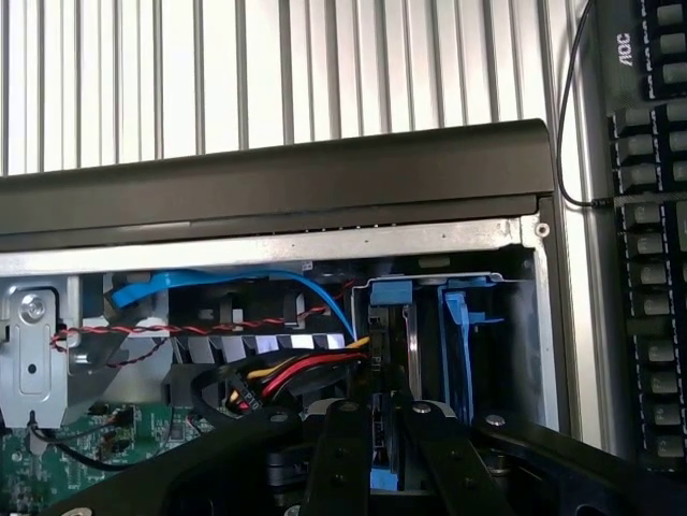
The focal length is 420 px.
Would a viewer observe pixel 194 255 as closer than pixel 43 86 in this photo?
Yes

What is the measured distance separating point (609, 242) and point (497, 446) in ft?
0.843

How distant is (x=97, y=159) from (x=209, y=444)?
0.380m

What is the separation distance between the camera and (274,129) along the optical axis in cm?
35.8

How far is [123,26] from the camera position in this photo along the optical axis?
1.278 feet

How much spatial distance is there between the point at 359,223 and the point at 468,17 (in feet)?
0.890

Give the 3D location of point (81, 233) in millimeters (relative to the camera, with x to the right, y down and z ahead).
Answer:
(-112, -12, 180)

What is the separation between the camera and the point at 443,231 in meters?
0.152

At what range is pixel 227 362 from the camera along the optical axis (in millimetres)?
241

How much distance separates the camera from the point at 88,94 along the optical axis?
391 mm

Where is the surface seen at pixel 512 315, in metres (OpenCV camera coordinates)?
(0.079, 0.025, 0.196)

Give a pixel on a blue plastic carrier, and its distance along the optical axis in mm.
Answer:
[456,345], 196 mm

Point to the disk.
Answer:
(388, 429)

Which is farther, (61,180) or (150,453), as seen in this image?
(150,453)

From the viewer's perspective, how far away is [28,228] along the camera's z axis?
0.184m

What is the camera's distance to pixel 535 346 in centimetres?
16.1

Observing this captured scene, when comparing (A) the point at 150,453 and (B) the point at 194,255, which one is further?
(A) the point at 150,453

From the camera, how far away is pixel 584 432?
11.58 inches

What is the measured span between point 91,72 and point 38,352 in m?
0.272
